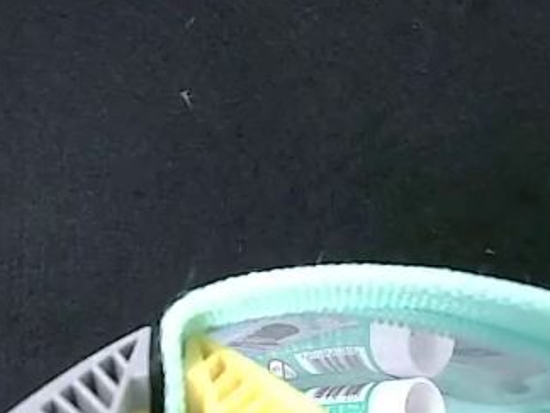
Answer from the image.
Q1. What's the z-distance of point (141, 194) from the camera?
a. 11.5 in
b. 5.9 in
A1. a.

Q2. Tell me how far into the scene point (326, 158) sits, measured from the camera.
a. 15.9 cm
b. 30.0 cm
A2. b.

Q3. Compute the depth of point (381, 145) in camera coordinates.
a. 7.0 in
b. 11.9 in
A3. b.

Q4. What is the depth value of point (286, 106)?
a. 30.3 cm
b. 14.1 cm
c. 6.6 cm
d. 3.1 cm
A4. a.

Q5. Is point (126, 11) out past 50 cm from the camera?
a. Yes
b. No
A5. b.

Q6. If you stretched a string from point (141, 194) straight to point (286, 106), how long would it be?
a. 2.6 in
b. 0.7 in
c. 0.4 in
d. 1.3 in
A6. a.

